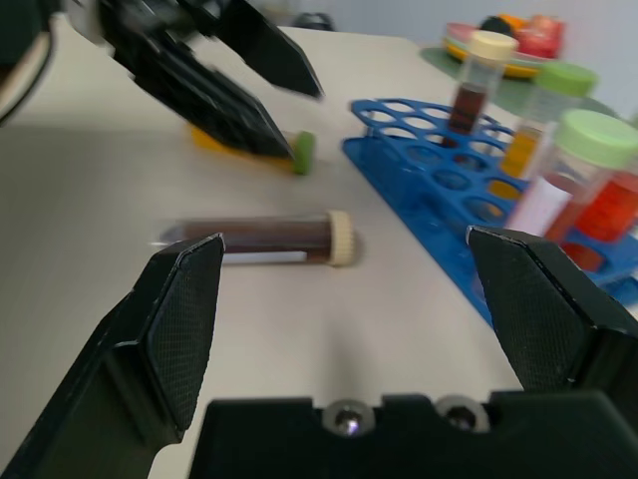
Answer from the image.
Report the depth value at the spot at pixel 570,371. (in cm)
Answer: Roughly 6.5 centimeters.
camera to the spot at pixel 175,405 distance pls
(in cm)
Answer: Roughly 6.9 centimeters.
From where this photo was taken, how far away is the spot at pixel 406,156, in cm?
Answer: Roughly 27.7 centimeters.
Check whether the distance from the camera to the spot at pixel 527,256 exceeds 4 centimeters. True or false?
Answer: True.
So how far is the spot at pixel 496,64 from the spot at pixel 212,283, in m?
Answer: Roughly 0.294 meters.
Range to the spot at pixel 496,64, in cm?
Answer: Roughly 29.5 centimeters.
